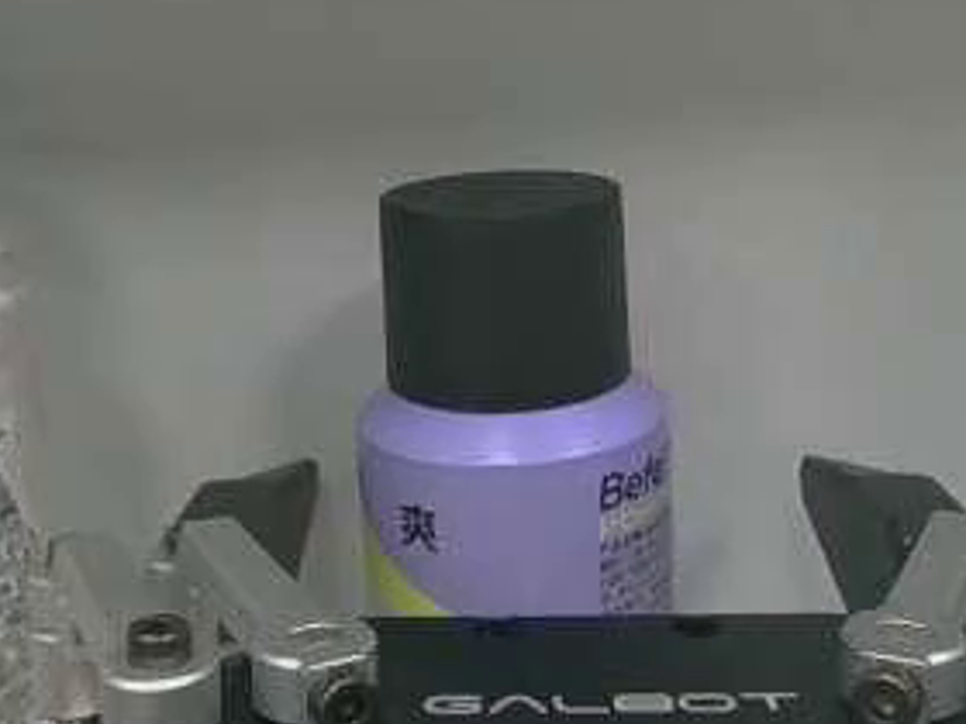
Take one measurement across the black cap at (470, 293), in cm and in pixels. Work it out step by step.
Physical size ≈ 3.2 cm
Opposite edges: (383, 298), (621, 285)
Size in the image = √((621 − 383)² + (298 − 285)²) = 238 px
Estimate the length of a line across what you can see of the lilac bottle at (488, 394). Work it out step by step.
Physical size ≈ 3.9 cm
Opposite edges: (377, 394), (660, 394)
Size in the image = 660 − 377 = 283 px
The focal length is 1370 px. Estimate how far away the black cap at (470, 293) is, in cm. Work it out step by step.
Depth = focal length × physical size / size in the image = 1370 × 3.2 / 238 = 18.4 cm
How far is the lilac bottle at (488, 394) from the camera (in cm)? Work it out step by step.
Depth = focal length × physical size / size in the image = 1370 × 3.9 / 283 = 18.9 cm
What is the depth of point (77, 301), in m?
0.212
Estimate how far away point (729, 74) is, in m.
0.226
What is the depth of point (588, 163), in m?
0.224
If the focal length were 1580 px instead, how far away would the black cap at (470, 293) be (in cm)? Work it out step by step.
Depth = focal length × physical size / size in the image = 1580 × 3.2 / 238 = 21.2 cm
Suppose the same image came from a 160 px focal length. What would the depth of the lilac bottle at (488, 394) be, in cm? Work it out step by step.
Depth = focal length × physical size / size in the image = 160 × 3.9 / 283 = 2.2 cm
